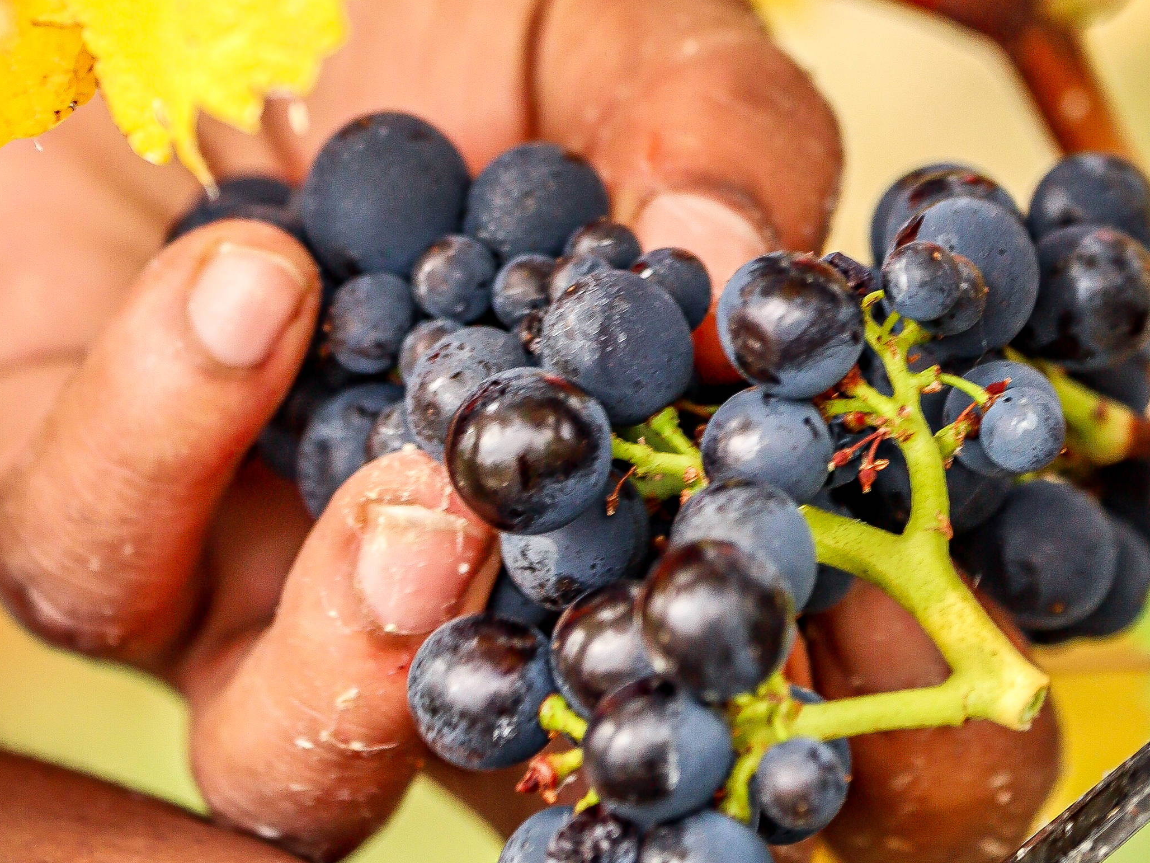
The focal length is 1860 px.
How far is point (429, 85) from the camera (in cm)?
22.2
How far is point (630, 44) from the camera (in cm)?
20.0
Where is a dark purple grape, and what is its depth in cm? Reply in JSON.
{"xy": [380, 196], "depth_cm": 16.8}
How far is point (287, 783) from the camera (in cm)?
16.7
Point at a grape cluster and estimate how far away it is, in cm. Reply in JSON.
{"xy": [729, 492], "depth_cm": 12.8}
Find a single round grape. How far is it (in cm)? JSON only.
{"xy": [1045, 554], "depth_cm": 16.1}
